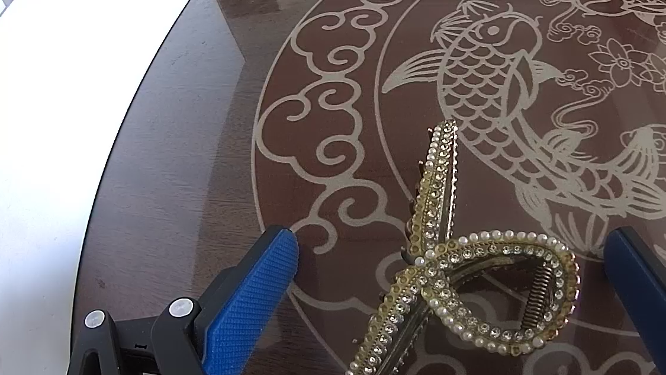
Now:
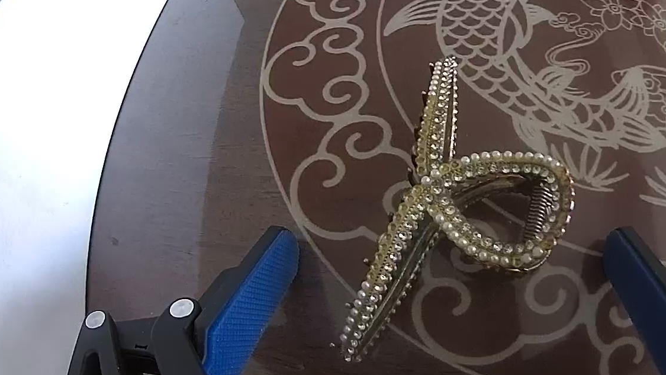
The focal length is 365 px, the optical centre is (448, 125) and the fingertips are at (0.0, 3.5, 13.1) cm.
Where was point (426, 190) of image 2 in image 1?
[420, 272]
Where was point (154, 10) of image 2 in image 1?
[153, 47]
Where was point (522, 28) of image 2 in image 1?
[527, 87]
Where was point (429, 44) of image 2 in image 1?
[429, 104]
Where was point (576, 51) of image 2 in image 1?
[584, 111]
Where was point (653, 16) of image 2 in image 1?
[663, 70]
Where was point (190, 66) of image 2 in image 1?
[185, 111]
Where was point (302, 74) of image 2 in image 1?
[295, 131]
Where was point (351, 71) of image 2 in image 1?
[346, 131]
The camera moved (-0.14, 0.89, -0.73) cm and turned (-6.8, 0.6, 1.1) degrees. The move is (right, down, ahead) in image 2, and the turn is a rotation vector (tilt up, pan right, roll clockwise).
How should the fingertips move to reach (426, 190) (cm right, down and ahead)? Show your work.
Same point in image 1: (420, 272)
Lens distortion: too large to triangulate
Depth ≈ 9.5 cm
Right of the camera = (x - centre x) · depth / focal length = (426 - 448) · 9.5 / 365 = -0.6 cm
Down from the camera = (y - centre y) · depth / focal length = (190 - 125) · 9.5 / 365 = 1.7 cm
Offset = (right, down, depth) - fingertips = (-0.6, 1.7, 9.5) - (0.0, 3.5, 13.1) = (-0.6, -1.8, -3.6) cm
Between the fingers? no
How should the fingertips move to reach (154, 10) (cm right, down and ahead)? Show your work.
Same point in image 1: (153, 47)
Lens distortion: too large to triangulate
Depth ≈ 17.0 cm
Right of the camera ≈ -18.9 cm
Down from the camera ≈ -7.4 cm
Offset = (right, down, depth) - fingertips = (-18.9, -7.4, 17.0) - (0.0, 3.5, 13.1) = (-18.9, -10.9, 3.9) cm
Between the fingers? no
